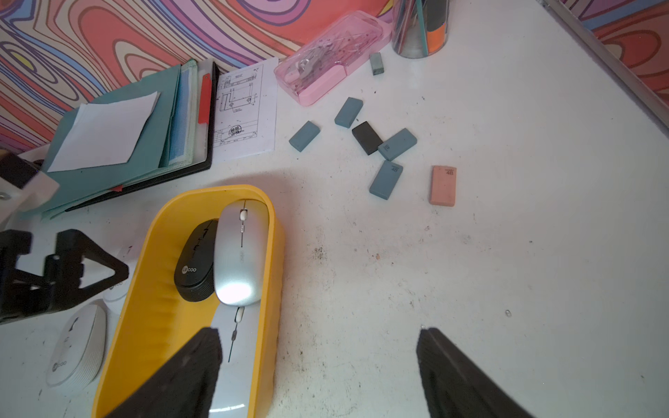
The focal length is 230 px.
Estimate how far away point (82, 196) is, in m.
0.387
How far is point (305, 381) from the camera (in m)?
0.244
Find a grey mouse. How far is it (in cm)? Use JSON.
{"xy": [242, 231], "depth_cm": 26.0}
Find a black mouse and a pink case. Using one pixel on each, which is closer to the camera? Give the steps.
Black mouse: pixel (193, 272), depth ≈ 28.8 cm
Pink case: pixel (356, 37), depth ≈ 41.1 cm
Depths: 28.8 < 41.1
Closer to the camera: black mouse
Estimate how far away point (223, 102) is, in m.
0.446
